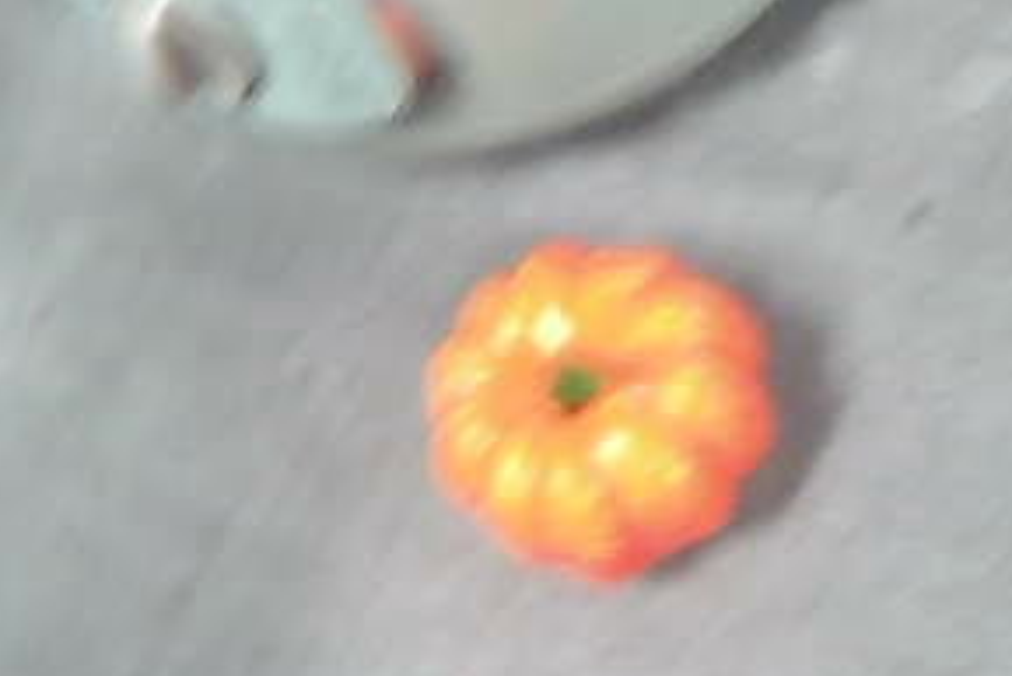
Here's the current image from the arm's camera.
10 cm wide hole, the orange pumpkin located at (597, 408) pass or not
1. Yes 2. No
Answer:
1. Yes
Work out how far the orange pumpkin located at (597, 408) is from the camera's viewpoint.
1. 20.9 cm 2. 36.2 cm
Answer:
2. 36.2 cm
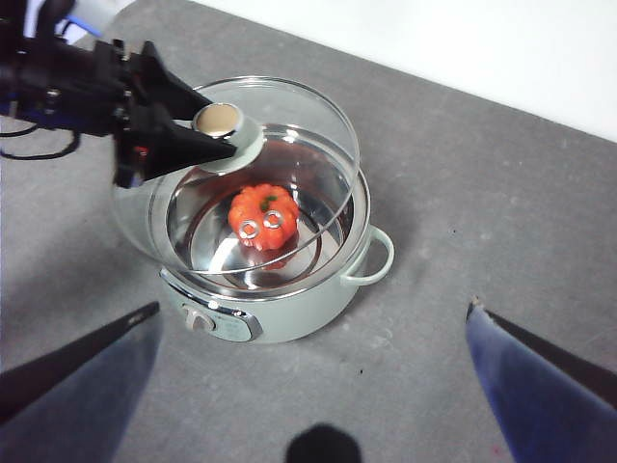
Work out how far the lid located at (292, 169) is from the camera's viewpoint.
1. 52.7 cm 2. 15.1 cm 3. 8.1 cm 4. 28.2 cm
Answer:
1. 52.7 cm
